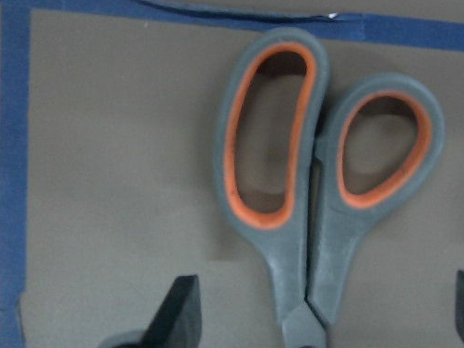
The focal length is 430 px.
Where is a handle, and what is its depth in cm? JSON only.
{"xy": [278, 233], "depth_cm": 15.7}
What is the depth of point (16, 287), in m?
0.158
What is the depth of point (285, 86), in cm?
15.3
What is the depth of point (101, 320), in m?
0.162
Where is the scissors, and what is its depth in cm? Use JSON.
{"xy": [306, 283], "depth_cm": 16.4}
